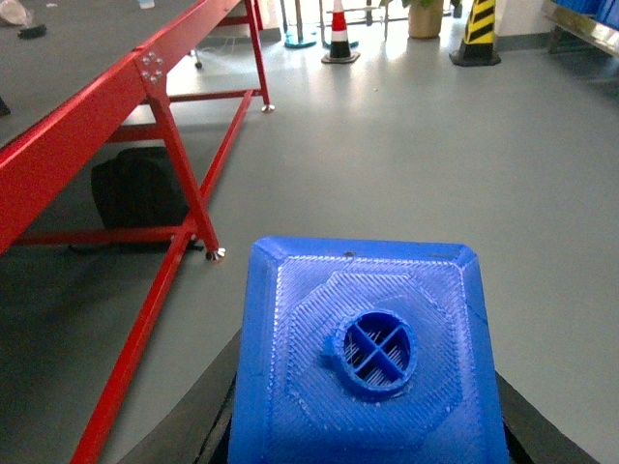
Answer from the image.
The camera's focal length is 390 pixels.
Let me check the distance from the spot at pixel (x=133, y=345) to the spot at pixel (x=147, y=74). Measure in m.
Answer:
It's about 0.76 meters.
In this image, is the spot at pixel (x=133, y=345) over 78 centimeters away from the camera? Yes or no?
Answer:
Yes
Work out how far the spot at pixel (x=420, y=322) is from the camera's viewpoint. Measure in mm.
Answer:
Looks like 65 millimeters.
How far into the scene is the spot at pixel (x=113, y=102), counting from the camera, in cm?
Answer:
Depth: 90 centimeters.
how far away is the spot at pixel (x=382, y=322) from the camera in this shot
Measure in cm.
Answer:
Around 6 centimeters.
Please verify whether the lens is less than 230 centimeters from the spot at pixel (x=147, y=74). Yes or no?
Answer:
Yes
